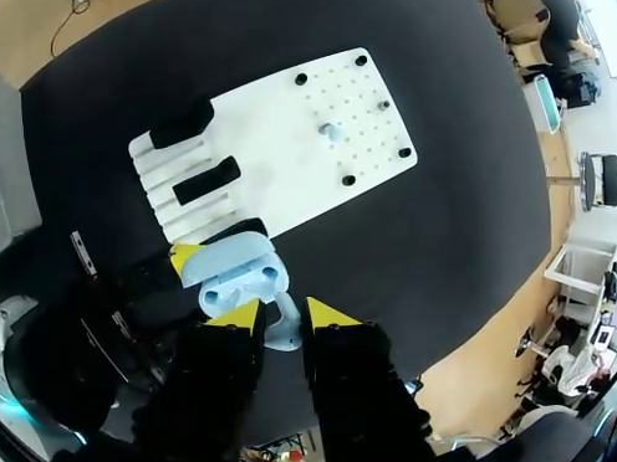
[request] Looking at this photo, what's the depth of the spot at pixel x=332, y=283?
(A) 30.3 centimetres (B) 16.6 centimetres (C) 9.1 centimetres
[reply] A
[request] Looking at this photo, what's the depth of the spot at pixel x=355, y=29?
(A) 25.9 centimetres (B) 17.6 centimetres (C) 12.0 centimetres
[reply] A
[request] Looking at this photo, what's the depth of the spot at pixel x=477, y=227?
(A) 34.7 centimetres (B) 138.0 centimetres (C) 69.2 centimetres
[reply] A
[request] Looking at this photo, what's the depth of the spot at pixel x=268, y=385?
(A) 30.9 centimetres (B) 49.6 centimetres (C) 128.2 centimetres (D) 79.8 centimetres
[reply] A
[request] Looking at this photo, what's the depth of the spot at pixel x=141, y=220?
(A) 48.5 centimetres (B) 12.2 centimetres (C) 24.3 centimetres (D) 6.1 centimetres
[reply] C
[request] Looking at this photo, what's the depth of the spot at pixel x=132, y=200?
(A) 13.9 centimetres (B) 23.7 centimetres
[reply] B
